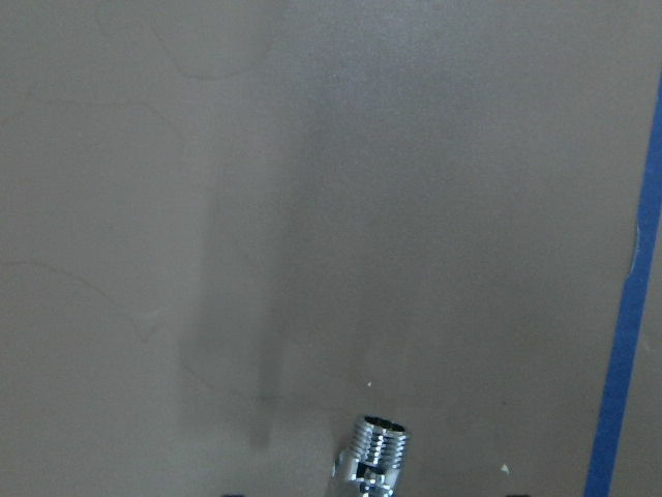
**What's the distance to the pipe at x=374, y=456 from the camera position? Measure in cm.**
17.0

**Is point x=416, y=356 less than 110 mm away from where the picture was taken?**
No.

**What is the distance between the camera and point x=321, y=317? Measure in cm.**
19.9

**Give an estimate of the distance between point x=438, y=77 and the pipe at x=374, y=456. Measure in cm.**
15.5

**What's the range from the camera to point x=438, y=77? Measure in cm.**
20.6

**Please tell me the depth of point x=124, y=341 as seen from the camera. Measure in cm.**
19.8

